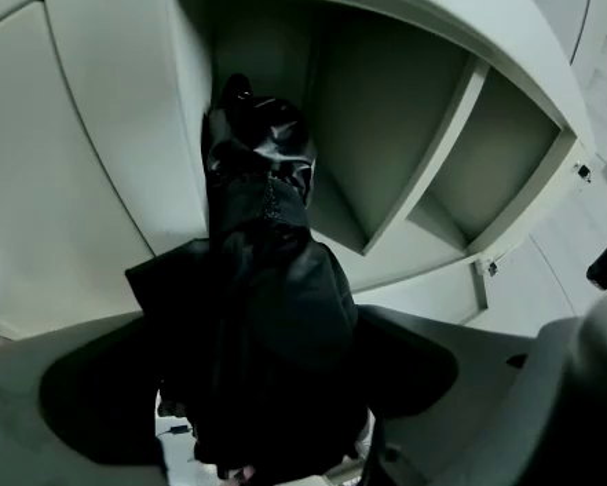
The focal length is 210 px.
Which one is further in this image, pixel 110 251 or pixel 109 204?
pixel 110 251

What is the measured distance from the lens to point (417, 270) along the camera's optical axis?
1.004 ft

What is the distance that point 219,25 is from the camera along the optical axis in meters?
0.223

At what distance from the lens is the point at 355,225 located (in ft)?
1.052

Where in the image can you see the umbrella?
(260, 216)

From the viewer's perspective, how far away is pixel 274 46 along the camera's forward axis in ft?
0.945

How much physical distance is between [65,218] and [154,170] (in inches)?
2.03

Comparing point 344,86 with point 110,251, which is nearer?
point 110,251

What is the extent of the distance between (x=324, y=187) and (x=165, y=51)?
33.7 cm

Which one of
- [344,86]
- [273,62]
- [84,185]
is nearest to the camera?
[84,185]

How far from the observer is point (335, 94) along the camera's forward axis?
0.959ft

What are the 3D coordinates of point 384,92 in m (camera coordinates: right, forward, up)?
(0.100, 0.199, 0.164)

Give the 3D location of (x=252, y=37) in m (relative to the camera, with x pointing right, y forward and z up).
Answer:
(-0.074, 0.263, 0.374)

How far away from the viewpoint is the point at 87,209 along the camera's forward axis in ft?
0.177

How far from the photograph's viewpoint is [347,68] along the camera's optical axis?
24.7 centimetres

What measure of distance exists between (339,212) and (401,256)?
4.49 inches

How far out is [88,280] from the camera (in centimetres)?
8.8

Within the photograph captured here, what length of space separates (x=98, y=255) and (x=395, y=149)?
26.6cm
